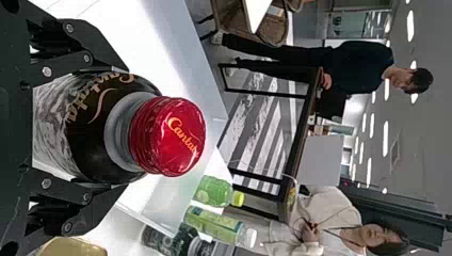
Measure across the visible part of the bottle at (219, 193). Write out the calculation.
True size ≈ 5.6 cm
Edges: (216, 206), (224, 181)
Size in pixels = √((224 − 216)² + (206 − 181)²) = 26 px
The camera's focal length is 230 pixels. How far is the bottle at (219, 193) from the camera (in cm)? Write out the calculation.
Distance = focal length × true size ÷ size in pixels = 230 × 5.6 ÷ 26 = 49.5 cm
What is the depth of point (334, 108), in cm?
183.7
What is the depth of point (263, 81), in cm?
365.9
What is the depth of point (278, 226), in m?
1.49
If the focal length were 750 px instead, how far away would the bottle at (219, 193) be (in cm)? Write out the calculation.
Distance = focal length × true size ÷ size in pixels = 750 × 5.6 ÷ 26 = 161.5 cm
